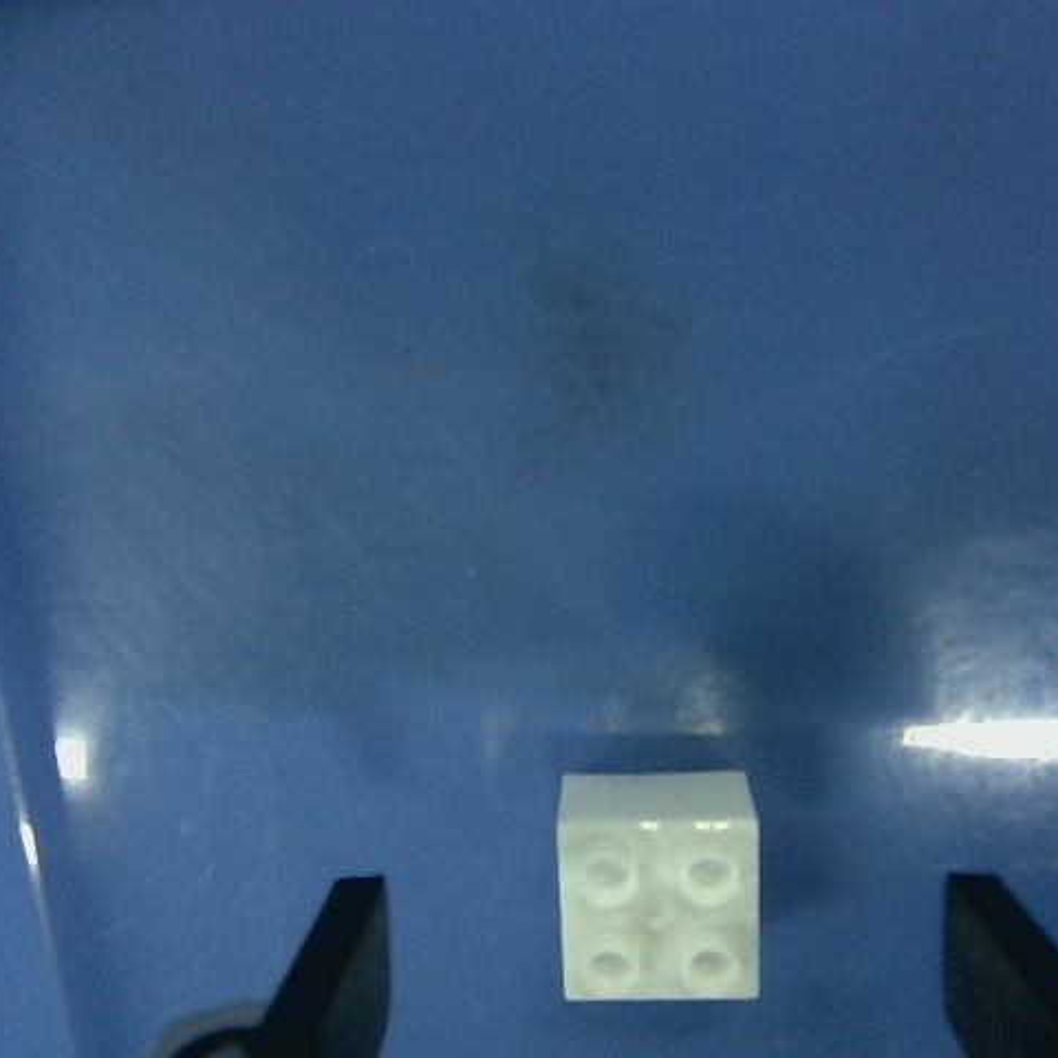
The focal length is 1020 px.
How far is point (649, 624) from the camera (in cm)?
18.5
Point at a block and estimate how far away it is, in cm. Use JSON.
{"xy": [657, 849], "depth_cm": 17.3}
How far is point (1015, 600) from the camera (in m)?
0.18
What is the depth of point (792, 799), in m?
0.19
